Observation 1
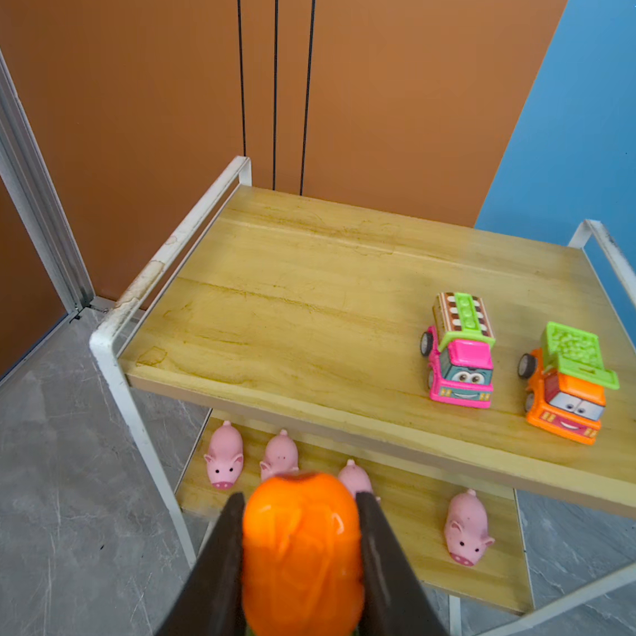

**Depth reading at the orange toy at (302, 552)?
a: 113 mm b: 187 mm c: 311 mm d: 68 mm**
d

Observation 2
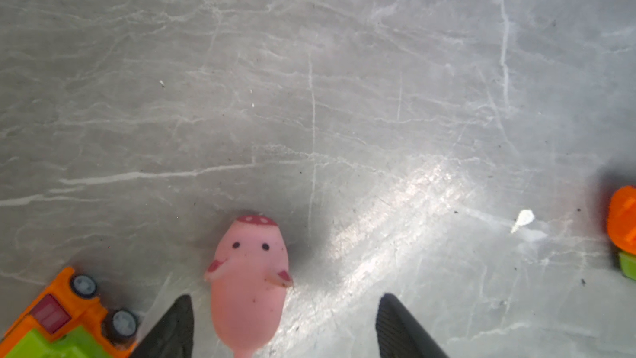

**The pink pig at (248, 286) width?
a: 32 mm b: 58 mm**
a

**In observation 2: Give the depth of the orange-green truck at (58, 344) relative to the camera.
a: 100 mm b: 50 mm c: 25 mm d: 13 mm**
a

